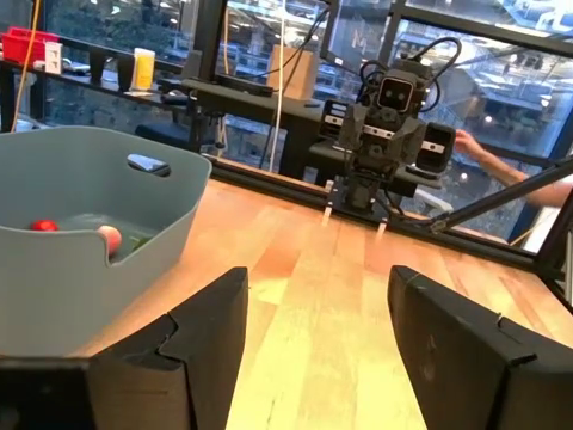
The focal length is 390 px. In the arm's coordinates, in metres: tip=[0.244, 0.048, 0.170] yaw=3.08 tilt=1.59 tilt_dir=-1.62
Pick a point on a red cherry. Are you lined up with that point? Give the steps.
Red cherry: at (44, 222)
Where the gripper would land if lowered straight down: below the image
Offset right in the image: about -0.240 m
Offset up in the image: about 0.304 m
Image right, in the arm's axes = (cos(yaw), sin(yaw)) = (cos(3.08), sin(3.08)) = (-0.998, 0.062)
Image up, in the arm's axes = (-sin(yaw), cos(yaw)) = (-0.062, -0.998)
Move = offset right * image right + offset up * image up = -0.240 * (-0.998, 0.062) + 0.304 * (-0.062, -0.998) = (0.221, -0.318) m
New position = tip + move = (0.244, 0.048) + (0.221, -0.318) = (0.465, -0.270) m
Distance to move = sqrt(0.221^2 + (-0.318)^2) = 0.387 m
Lined up (within 0.02 m)? 0.387 >= 0.02, so no
